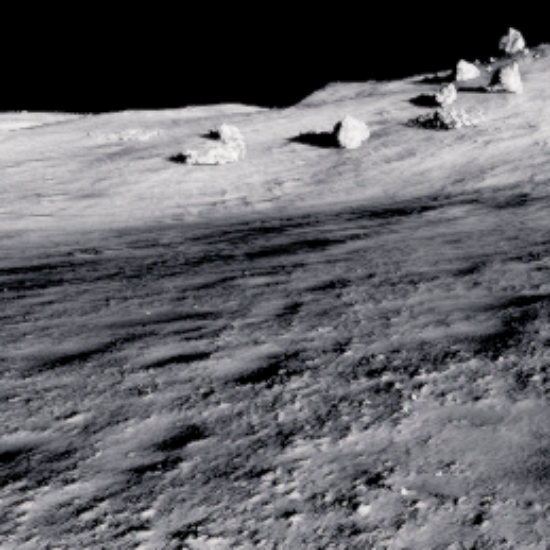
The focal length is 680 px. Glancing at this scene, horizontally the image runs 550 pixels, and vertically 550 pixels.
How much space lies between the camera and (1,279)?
46.8 ft

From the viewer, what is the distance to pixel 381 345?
643cm

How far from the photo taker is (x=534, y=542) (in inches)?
116

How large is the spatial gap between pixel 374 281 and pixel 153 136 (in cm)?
4731

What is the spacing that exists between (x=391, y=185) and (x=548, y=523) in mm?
33256

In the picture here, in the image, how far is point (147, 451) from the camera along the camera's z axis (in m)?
4.52

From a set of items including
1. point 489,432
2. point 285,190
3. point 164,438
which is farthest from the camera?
point 285,190

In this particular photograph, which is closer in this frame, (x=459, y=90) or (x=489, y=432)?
(x=489, y=432)

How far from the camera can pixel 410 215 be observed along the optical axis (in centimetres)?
2212

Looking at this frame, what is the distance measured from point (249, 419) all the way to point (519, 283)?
525 centimetres

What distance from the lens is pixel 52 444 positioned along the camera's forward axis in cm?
482

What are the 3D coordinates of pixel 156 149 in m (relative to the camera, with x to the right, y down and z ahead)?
(-8.03, -8.96, 50.56)

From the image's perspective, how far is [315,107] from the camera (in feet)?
197

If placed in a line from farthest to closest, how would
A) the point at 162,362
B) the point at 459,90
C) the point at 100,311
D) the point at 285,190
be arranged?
the point at 459,90 → the point at 285,190 → the point at 100,311 → the point at 162,362

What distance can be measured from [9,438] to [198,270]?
8.03 metres

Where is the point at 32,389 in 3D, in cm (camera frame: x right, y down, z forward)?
(-194, 94, 613)

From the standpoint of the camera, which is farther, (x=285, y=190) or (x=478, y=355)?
(x=285, y=190)

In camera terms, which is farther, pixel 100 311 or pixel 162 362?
pixel 100 311

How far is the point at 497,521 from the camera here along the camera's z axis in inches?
125

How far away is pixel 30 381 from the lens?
21.0ft

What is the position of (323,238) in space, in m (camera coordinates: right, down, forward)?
(1.30, -0.91, 17.01)

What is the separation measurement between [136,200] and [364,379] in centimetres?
3441

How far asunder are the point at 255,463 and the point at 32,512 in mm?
1170
